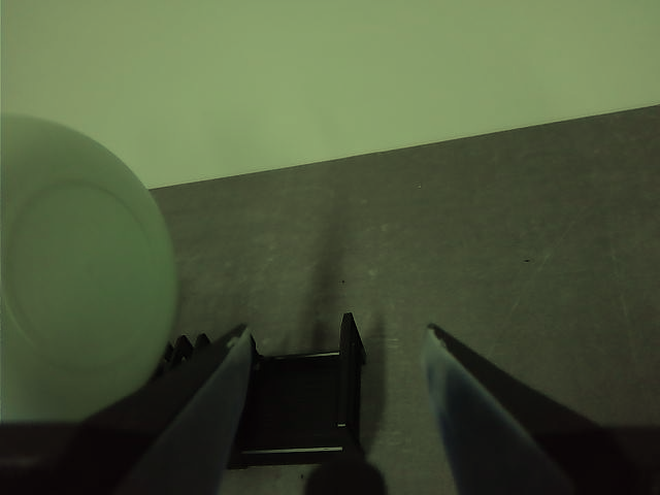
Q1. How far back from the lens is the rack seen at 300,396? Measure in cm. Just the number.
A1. 49.5

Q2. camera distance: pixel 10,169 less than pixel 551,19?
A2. Yes

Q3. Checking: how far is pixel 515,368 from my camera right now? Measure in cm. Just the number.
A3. 47.0

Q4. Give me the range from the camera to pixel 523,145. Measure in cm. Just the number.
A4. 73.0

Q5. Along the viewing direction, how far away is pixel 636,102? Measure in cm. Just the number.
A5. 73.3

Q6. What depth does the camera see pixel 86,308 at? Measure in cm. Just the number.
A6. 26.6

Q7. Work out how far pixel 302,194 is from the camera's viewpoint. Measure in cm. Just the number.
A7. 76.8

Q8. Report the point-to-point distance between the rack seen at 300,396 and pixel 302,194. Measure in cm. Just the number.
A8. 36.8

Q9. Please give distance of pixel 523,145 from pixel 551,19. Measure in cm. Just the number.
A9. 17.9

